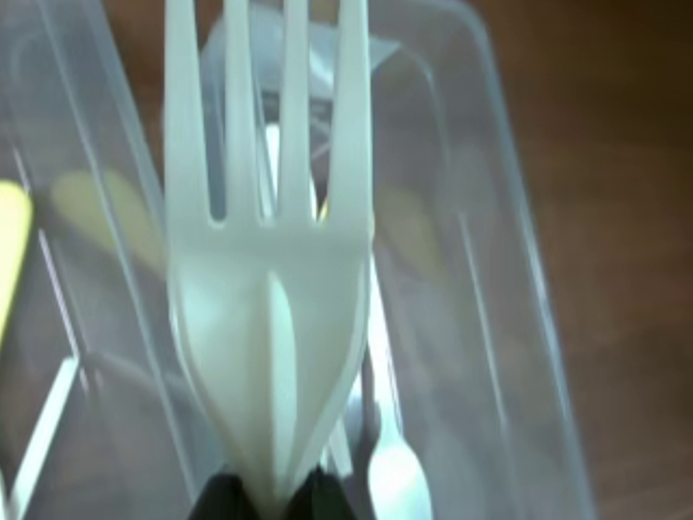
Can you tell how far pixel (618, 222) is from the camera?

Roughly 0.535 m.

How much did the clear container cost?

The photo can't tell me that.

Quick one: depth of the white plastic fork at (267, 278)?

Roughly 0.094 m.

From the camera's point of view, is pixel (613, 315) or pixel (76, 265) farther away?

Pixel (613, 315).

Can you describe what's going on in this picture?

A pale plastic fork is held by dark gripper tips above a clear, divided plastic container with other utensils in it, on a brown wood-look surface.

